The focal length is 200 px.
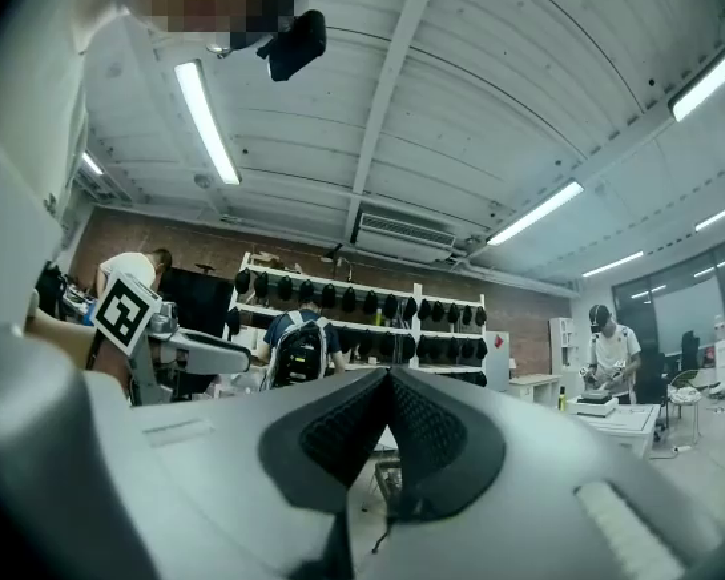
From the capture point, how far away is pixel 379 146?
5.090ft

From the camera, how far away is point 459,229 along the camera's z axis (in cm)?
255.6

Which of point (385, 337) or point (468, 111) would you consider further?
point (385, 337)

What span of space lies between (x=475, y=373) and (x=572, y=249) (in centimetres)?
281.2

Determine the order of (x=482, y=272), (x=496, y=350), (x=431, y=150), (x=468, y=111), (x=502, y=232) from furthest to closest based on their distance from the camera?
(x=482, y=272) > (x=496, y=350) > (x=502, y=232) > (x=431, y=150) > (x=468, y=111)

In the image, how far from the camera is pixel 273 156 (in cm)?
178.9

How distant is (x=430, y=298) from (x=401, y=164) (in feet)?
5.10

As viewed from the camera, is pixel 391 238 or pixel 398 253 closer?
pixel 391 238

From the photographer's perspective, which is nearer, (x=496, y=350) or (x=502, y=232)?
(x=502, y=232)

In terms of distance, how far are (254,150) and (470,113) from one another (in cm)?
206.0

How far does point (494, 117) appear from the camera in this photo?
1008 mm

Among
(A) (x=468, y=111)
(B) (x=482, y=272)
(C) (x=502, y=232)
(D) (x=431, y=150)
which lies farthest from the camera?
(B) (x=482, y=272)

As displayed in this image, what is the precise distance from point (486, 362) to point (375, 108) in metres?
2.98

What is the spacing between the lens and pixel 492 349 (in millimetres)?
2360

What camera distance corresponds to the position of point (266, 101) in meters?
1.19

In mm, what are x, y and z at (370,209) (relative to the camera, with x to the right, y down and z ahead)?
(89, -1048, 2495)

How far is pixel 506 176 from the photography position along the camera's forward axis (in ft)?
4.95

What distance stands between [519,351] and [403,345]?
2.76m

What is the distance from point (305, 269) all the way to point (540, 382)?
415.8cm

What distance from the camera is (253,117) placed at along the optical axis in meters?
1.34

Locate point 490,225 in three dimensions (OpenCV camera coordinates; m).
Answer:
(1.741, -0.875, 2.331)

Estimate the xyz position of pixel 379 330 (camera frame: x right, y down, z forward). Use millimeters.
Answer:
(182, 440, 2156)

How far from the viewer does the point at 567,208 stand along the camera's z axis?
62.42 inches
